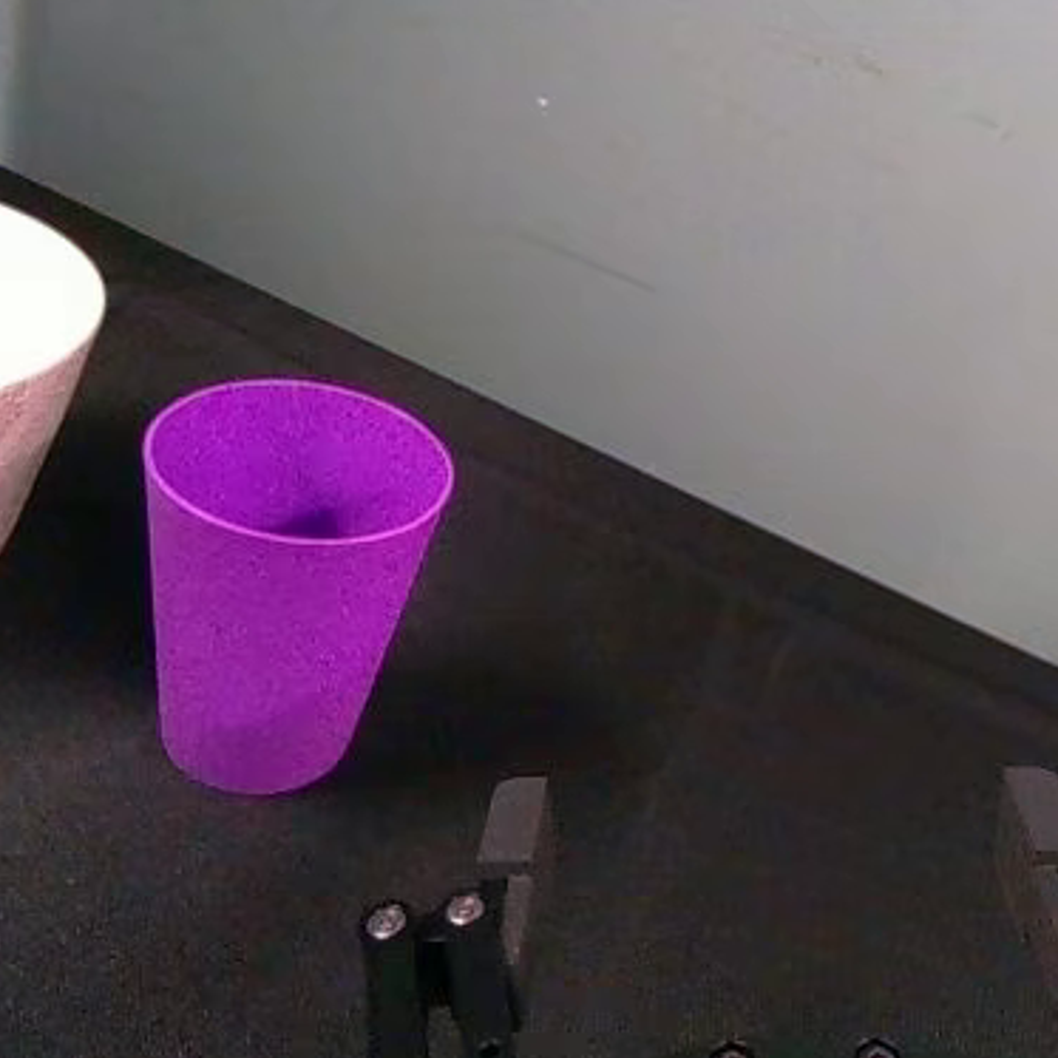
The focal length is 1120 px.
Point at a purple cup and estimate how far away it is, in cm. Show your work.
Location: (293, 489)
Edge pixels: (299, 381), (299, 787)
Apparent size = 787 − 381 = 406 px
Actual size ≈ 9.7 cm
Distance from the camera = focal length × actual size / apparent size = 1120 × 9.7 / 406 = 26.8 cm
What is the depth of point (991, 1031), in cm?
27.6
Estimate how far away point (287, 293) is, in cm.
84.5
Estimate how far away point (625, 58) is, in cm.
70.1
